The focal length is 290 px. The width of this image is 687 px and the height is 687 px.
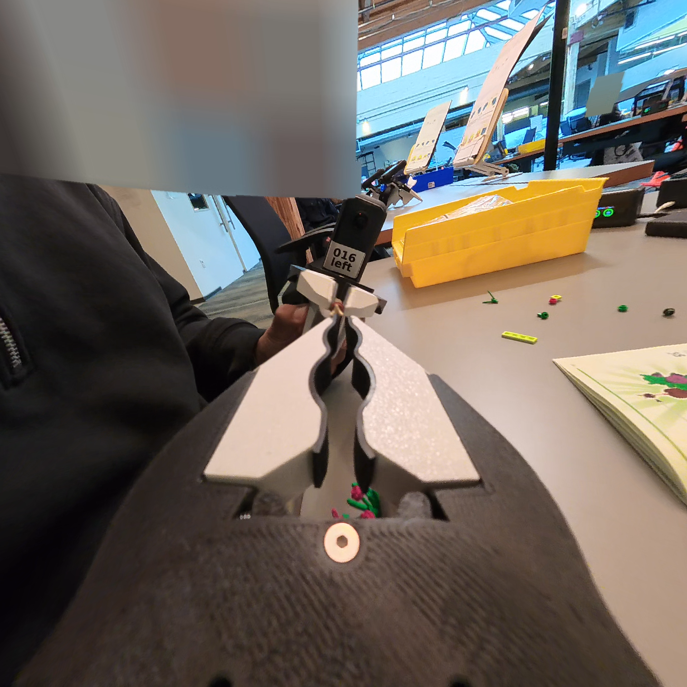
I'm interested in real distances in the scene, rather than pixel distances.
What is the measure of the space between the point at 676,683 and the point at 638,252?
491mm

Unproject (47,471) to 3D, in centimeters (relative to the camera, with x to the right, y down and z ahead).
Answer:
(-16.5, 7.1, 16.1)

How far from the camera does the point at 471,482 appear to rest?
64mm

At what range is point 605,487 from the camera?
6.26 inches

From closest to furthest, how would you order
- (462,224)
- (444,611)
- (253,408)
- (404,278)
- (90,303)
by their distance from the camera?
1. (444,611)
2. (253,408)
3. (90,303)
4. (462,224)
5. (404,278)

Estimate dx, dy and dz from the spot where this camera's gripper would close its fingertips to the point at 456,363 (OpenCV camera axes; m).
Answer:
(0.113, 0.035, 0.137)

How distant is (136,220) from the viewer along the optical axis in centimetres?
348.6

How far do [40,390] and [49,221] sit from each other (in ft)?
0.39

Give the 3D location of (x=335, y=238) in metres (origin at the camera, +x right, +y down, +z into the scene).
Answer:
(-0.009, -0.108, 0.296)

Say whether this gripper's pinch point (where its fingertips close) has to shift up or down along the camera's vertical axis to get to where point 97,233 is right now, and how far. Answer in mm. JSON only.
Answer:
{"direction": "up", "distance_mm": 73}

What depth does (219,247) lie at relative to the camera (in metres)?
4.52

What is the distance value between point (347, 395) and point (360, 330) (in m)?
0.18

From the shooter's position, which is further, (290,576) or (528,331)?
(528,331)

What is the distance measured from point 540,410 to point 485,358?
78 mm

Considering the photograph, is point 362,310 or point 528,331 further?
point 528,331

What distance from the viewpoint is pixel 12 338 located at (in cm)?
16.6

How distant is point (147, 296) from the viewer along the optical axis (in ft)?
0.86

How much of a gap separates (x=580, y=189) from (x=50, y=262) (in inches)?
23.15

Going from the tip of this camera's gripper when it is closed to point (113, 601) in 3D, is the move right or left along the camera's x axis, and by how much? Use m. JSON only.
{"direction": "left", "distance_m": 0.037}

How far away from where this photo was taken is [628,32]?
4574mm

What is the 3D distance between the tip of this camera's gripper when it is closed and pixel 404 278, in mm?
441

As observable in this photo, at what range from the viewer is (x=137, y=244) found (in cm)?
33.4

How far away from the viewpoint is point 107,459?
0.638 feet

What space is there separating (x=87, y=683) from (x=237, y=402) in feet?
0.18

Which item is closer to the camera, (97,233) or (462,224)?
(97,233)

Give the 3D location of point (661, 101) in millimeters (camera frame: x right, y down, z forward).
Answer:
(1843, -1401, 1669)

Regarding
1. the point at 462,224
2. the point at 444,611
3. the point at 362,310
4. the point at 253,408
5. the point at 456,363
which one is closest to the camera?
the point at 444,611
